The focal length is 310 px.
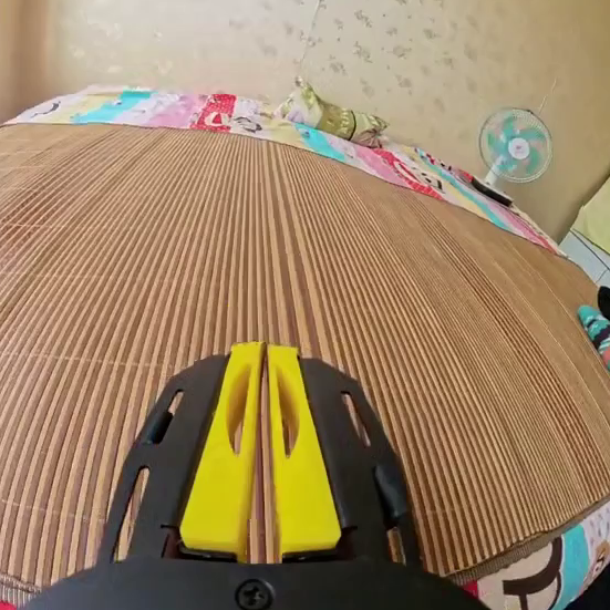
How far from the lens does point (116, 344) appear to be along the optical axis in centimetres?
20.9

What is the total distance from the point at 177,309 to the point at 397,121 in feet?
5.59

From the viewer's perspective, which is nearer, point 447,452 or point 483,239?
point 447,452

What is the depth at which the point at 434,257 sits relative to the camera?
0.54 meters

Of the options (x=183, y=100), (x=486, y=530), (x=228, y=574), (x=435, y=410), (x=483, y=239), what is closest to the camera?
(x=228, y=574)

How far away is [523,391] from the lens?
0.34m

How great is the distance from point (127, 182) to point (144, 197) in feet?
0.24

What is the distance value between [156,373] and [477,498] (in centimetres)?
26.7

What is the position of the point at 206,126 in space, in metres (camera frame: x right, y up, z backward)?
(-0.269, 0.528, -0.816)

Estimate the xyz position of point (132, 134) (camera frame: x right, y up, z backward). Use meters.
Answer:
(-0.401, 0.433, -0.639)

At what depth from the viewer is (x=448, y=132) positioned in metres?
1.55

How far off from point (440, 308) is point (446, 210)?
0.60 m

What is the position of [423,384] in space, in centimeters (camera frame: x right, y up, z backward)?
(11.3, -7.1, -27.9)

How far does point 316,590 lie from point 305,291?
0.30m

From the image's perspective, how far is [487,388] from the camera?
12.14 inches

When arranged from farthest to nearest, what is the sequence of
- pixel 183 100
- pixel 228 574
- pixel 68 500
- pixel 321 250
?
pixel 183 100 > pixel 321 250 > pixel 68 500 > pixel 228 574

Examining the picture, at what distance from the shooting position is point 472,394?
290mm

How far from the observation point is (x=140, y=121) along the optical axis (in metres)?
0.75

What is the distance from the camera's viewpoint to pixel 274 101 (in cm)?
139.1

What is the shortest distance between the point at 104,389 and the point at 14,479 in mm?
86

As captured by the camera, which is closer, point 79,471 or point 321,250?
point 79,471

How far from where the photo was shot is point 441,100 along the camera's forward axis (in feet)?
4.71

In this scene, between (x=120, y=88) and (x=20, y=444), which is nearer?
(x=20, y=444)
